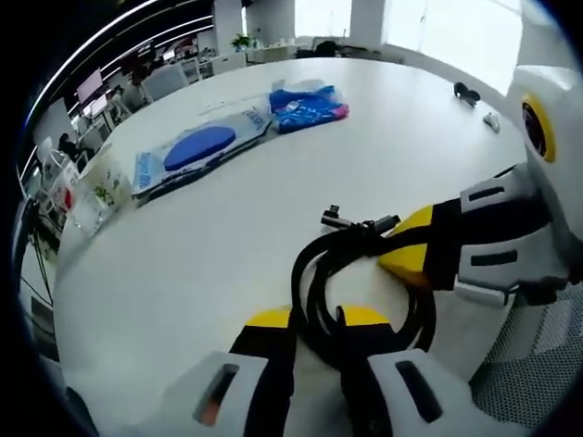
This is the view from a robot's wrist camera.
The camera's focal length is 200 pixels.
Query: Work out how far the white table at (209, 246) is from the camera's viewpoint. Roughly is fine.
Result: 160mm
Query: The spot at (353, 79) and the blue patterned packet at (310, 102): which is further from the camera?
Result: the spot at (353, 79)
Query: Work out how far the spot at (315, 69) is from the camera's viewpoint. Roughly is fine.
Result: 574mm
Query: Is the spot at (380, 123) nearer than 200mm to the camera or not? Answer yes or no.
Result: no
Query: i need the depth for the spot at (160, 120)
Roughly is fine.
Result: 404mm
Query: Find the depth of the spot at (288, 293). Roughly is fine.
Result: 132mm
